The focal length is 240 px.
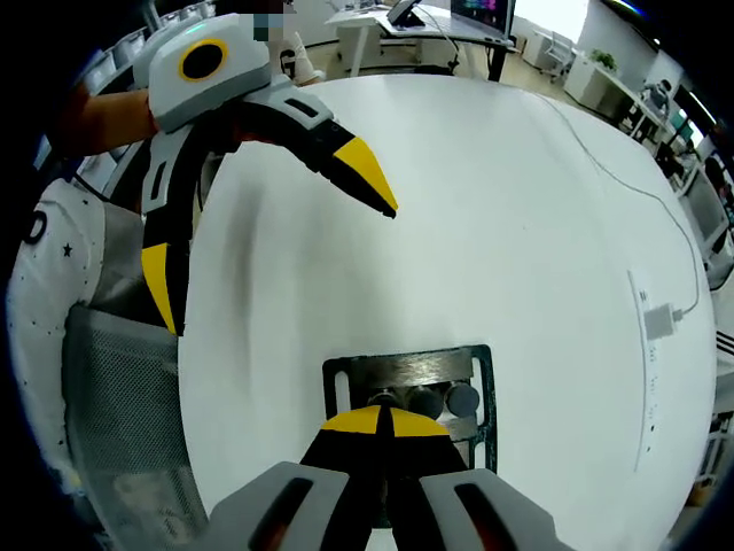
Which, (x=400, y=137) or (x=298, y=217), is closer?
(x=298, y=217)

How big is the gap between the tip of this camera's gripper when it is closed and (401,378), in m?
0.023

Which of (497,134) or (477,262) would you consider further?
(497,134)

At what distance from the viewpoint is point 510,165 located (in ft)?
0.813

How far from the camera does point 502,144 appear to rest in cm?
26.1

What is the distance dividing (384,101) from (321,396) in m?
0.408

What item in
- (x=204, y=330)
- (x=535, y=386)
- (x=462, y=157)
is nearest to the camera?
(x=535, y=386)

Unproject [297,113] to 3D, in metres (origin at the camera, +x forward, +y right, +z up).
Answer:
(0.106, -0.046, 0.101)

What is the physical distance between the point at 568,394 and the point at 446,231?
20.5 cm

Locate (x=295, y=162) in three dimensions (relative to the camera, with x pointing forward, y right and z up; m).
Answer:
(0.265, -0.105, 0.163)

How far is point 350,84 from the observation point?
0.331 meters

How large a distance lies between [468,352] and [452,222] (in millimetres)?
134

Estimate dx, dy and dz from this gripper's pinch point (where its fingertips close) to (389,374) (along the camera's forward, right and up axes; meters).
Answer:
(0.020, 0.003, 0.009)

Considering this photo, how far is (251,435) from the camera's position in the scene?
17.4cm

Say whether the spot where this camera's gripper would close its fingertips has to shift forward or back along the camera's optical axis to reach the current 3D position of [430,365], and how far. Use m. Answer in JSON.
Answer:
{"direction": "forward", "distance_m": 0.021}

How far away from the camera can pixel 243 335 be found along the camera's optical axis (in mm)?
203

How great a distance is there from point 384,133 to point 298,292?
230 millimetres

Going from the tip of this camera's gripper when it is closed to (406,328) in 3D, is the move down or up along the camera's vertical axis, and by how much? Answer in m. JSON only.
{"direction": "up", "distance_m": 0.030}

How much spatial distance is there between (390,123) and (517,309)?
28.4cm

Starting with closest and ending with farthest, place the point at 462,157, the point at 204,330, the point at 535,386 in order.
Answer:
the point at 535,386
the point at 204,330
the point at 462,157

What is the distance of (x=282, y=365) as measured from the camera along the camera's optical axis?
7.60 inches

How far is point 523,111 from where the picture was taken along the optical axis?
0.961 feet

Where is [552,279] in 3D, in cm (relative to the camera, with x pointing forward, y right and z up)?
(20.2, 17.6, 1.1)

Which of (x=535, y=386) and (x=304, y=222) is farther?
(x=304, y=222)

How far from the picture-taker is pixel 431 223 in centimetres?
22.5

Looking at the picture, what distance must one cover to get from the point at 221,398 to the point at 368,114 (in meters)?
0.404

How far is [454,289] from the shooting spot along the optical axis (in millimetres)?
205
